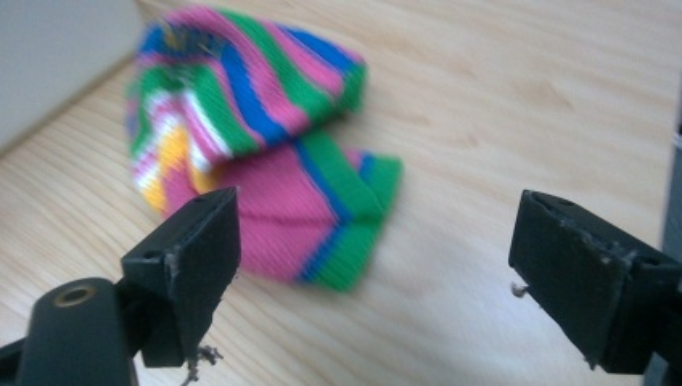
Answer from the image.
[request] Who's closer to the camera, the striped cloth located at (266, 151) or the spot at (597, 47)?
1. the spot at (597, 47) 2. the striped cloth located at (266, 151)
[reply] 2
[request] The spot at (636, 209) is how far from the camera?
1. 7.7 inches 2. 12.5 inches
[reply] 1
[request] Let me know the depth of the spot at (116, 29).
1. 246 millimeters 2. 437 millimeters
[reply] 1
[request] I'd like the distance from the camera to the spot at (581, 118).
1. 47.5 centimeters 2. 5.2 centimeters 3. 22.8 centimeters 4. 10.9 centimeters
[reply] 3
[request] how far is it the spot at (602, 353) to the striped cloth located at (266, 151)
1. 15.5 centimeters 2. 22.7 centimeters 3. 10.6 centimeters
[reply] 1
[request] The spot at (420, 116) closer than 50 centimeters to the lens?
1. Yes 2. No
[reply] 1
